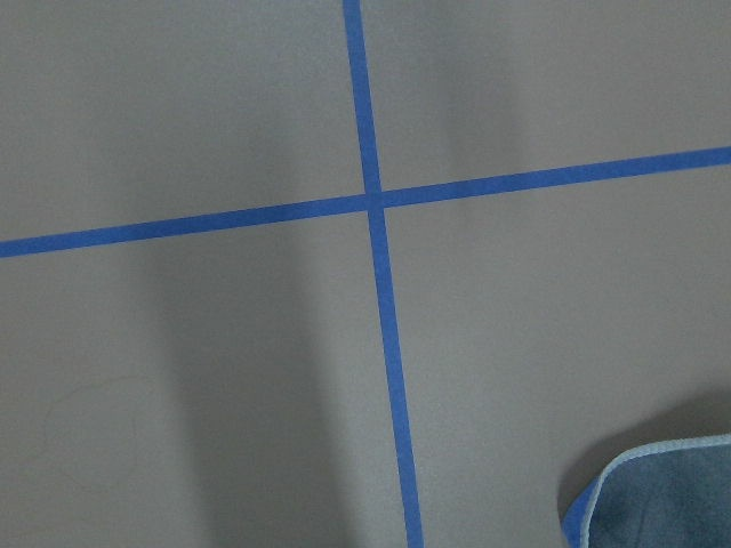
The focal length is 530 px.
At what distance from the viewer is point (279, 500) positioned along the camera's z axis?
0.333 m

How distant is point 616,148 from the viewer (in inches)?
12.02

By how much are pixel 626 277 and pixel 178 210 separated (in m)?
0.270

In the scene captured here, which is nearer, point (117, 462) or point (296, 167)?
point (296, 167)

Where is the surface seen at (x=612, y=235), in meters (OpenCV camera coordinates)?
(0.144, -0.021, 0.310)

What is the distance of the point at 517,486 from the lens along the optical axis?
0.326m

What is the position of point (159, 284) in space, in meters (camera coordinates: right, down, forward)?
(-0.127, 0.008, 0.324)

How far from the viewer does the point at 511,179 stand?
30.9 cm

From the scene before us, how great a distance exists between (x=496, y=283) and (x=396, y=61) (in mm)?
143

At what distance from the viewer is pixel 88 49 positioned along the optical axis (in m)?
0.314

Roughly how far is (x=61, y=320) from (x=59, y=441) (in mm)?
78

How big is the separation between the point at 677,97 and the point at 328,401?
0.890 ft

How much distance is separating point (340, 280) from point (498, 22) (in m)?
0.175

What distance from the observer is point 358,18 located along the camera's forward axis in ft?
1.000

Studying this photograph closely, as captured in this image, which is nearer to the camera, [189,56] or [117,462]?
[189,56]

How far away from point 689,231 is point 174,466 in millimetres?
344

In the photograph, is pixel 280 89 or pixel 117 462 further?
pixel 117 462

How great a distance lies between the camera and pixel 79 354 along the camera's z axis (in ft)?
1.084

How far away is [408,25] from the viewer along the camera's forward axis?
0.304 m

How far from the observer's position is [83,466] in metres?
0.336

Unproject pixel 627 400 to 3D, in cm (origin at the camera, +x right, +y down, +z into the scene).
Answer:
(15.7, 7.7, 31.8)
